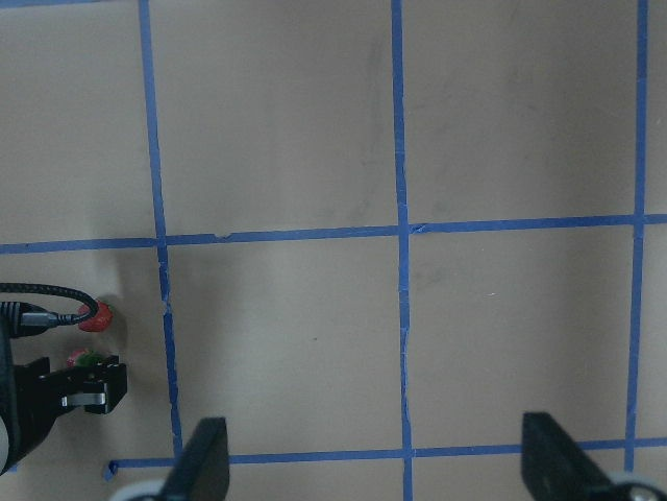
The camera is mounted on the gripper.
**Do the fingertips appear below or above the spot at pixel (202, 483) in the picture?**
Above.

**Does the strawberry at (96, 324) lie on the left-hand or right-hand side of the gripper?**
Left.

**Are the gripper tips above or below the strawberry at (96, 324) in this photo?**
Below.

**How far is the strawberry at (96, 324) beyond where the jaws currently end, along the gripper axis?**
0.301 m.

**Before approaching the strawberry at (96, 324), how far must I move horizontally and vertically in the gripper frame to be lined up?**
0.246 m to the left; 0.043 m down.

